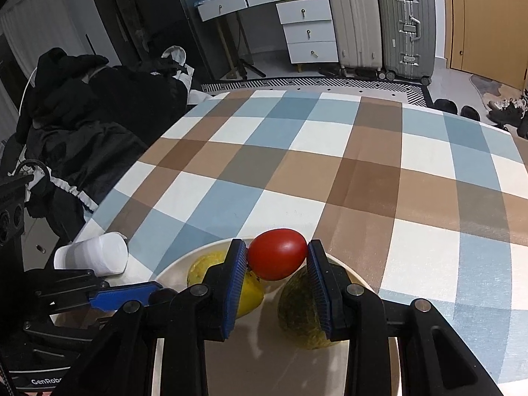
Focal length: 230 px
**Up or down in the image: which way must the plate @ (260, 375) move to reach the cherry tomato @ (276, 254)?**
up

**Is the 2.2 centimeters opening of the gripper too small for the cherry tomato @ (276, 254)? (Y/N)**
Y

